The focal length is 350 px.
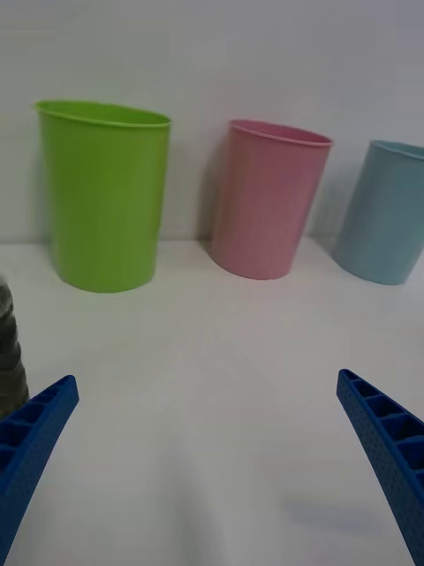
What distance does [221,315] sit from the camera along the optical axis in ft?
1.556

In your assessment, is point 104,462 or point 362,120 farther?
point 362,120

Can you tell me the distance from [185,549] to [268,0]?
658 mm

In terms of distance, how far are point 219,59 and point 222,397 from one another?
0.486 metres

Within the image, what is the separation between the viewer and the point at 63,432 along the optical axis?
0.287 m

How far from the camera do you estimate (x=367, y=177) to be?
58.9cm

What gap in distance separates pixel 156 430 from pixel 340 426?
174 mm

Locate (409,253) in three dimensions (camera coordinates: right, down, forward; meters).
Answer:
(0.344, -0.055, 0.597)

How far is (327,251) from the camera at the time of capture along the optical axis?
0.718 meters

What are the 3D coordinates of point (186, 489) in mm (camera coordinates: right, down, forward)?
(-18, 155, 261)

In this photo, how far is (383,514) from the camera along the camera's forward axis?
266mm

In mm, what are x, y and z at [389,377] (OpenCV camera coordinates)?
(210, 109, 406)

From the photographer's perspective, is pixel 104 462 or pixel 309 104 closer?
pixel 104 462

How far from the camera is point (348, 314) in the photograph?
0.523 metres

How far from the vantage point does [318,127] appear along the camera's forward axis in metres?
0.632

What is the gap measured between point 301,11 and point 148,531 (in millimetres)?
675

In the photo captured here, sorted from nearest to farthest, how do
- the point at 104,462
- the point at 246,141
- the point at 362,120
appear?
the point at 104,462 < the point at 246,141 < the point at 362,120

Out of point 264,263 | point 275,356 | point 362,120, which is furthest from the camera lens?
point 362,120

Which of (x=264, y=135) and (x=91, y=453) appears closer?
(x=91, y=453)

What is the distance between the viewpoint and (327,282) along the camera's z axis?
0.606 m

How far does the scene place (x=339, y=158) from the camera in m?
0.682

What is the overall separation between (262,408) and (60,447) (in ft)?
0.599

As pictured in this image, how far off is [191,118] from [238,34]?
13.4 cm
